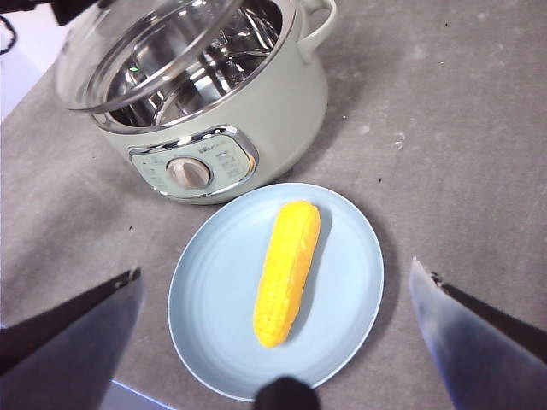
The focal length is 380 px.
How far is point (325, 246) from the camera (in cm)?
35.8
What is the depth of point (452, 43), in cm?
45.1
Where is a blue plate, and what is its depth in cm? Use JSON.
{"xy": [350, 299], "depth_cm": 32.2}
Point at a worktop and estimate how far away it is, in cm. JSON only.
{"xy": [461, 154], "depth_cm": 36.7}
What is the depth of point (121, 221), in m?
0.482
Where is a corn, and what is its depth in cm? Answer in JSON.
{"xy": [288, 270], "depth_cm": 32.1}
